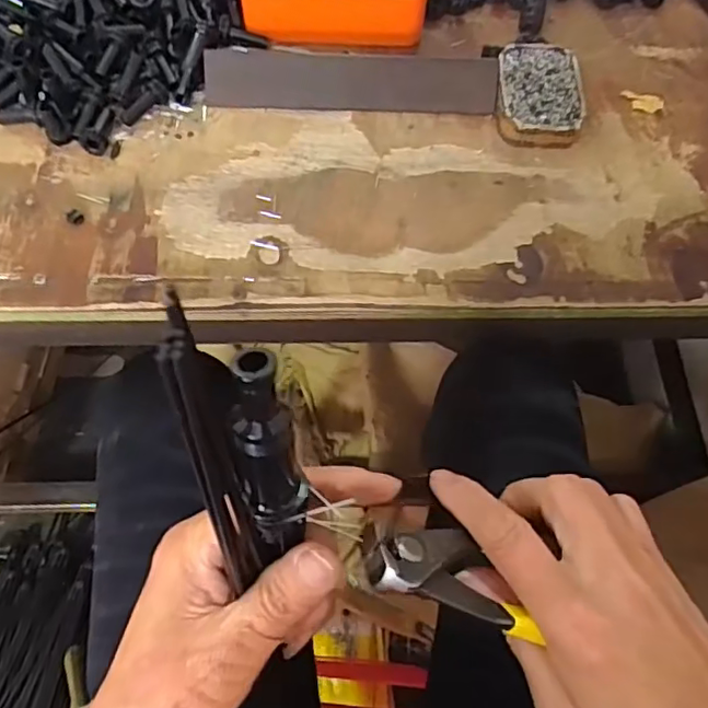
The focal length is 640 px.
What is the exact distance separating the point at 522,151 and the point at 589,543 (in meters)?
0.314

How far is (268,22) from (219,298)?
243 millimetres

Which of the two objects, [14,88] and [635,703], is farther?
[14,88]

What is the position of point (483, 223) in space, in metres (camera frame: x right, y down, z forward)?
(0.089, -0.090, 0.441)

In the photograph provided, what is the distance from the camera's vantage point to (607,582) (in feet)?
0.773

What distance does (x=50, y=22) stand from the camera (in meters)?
0.467

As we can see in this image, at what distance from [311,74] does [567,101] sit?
0.189 meters

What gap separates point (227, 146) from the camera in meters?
0.461

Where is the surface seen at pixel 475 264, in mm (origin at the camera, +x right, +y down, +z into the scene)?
(81, -60, 425)

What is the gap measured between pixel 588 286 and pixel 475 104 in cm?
16.7

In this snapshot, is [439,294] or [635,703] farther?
[439,294]

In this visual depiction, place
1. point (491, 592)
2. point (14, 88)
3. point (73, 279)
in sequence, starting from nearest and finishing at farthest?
point (491, 592), point (73, 279), point (14, 88)

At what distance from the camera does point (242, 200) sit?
0.442 meters

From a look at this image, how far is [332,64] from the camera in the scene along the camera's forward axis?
47.1cm

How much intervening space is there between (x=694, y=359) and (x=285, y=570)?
89.3 centimetres

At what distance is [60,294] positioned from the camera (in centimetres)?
40.2

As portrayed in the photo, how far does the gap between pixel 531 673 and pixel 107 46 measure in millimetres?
480

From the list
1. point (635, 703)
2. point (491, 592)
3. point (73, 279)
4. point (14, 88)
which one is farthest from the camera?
point (14, 88)

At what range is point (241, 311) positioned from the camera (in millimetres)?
409

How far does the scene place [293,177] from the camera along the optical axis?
453mm

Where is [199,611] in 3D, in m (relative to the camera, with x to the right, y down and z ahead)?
(-0.057, 0.095, 0.235)

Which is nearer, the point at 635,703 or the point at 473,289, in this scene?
the point at 635,703

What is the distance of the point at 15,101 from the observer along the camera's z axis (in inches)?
18.05
